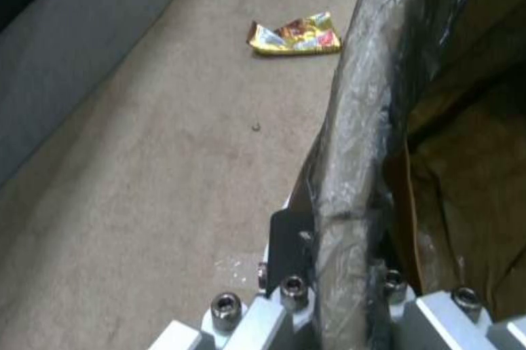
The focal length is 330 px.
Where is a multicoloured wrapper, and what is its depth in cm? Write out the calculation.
Pixel: (306, 35)
Endpoints: (247, 43), (335, 31)
Size in pixels = √((335 - 247)² + (43 - 31)²) = 89 px
Physical size ≈ 19.0 cm
Depth = focal length · physical size / size in pixels = 330 · 19.0 / 89 = 70.4 cm
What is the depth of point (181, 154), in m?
0.621
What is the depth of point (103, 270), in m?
0.527
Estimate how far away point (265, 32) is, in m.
0.712
